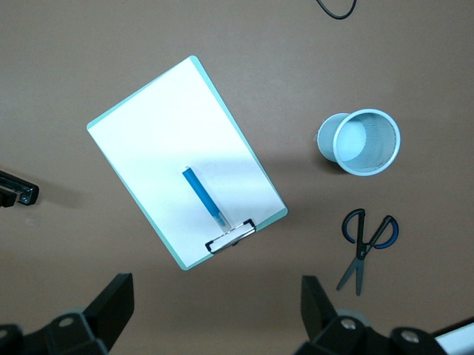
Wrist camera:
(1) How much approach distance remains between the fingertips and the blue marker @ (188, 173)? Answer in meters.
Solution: Roughly 0.324 meters.
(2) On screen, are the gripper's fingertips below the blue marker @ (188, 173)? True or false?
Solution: True.
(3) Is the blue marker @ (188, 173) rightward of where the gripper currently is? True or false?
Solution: False.
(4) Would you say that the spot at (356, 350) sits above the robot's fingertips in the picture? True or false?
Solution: False.
